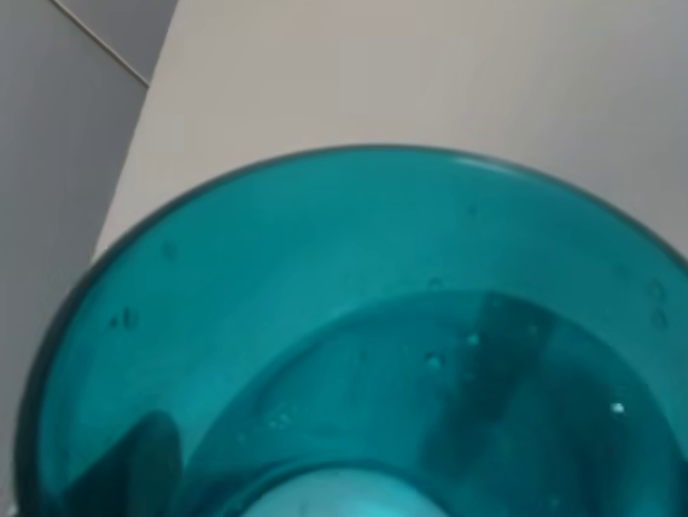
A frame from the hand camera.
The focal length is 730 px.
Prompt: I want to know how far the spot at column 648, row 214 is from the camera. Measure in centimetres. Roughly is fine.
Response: 24

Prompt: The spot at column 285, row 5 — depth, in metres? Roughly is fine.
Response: 0.41

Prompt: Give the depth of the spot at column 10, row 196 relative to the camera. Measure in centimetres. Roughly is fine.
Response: 46

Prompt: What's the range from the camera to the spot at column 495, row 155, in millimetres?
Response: 286

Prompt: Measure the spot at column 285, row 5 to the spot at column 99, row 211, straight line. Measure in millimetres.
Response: 205

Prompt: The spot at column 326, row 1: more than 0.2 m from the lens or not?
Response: yep

